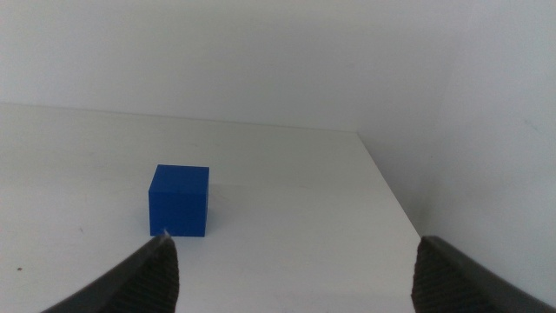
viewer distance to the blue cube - 36.3 cm.
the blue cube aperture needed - 5.3 cm.
